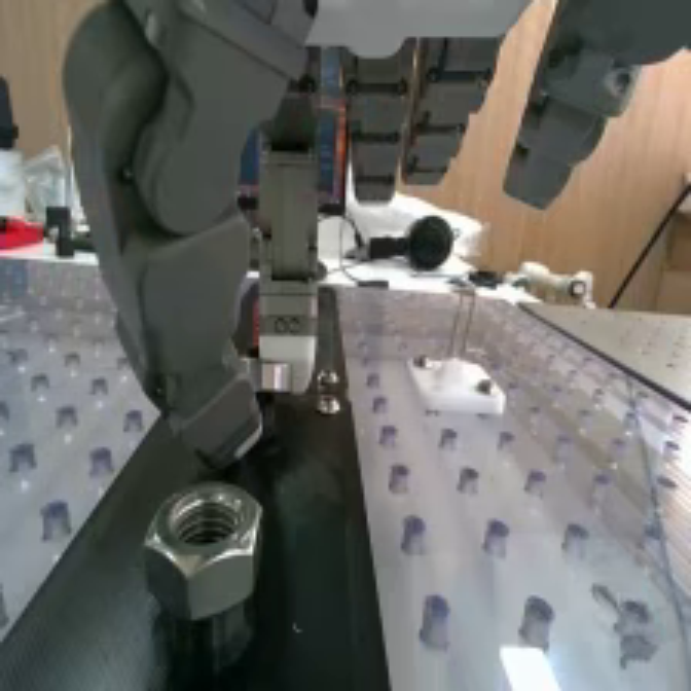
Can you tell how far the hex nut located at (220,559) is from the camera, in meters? The hex nut located at (220,559) sits about 0.069 meters away.
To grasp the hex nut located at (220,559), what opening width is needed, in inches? Around 0.7 inches, I'd say.
